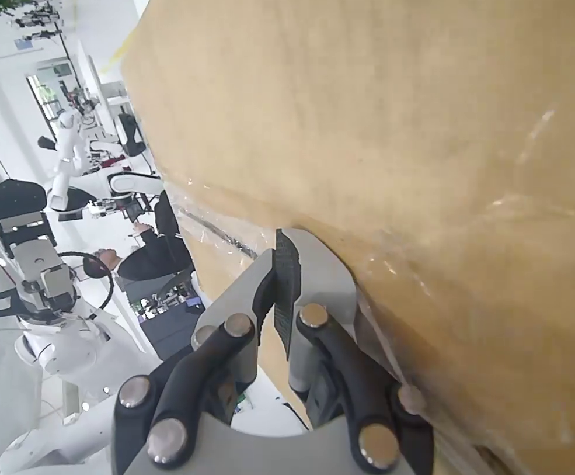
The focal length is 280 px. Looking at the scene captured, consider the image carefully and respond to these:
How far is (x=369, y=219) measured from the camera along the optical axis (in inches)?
3.52

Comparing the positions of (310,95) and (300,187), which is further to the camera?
(300,187)

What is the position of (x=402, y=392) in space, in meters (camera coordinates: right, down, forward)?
(0.028, 0.039, 0.067)

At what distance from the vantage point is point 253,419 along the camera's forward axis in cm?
57.5

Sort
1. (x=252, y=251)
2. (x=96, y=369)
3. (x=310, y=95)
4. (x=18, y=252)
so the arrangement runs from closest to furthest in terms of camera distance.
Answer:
1. (x=310, y=95)
2. (x=252, y=251)
3. (x=18, y=252)
4. (x=96, y=369)

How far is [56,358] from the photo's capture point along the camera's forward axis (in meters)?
0.357

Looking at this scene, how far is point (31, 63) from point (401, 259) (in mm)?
7247

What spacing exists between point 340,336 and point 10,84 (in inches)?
286.12

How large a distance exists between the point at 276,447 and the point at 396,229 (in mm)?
63

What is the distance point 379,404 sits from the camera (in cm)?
6.1

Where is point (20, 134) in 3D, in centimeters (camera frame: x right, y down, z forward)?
(-499.0, -194.5, 488.9)

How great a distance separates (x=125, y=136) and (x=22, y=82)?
123.02 inches

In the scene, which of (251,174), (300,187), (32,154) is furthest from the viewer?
(32,154)

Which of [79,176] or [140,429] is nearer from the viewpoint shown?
[140,429]

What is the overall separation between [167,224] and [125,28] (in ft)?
7.189

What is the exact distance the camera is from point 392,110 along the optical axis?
69 mm

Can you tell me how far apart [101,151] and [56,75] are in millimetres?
2379

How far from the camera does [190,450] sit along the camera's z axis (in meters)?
0.050

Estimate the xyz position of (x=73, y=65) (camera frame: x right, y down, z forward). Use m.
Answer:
(-3.970, -3.184, 4.943)

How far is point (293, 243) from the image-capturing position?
0.112m

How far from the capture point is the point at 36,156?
5.114m

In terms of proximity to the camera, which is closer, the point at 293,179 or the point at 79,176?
the point at 293,179

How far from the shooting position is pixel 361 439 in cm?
5.3
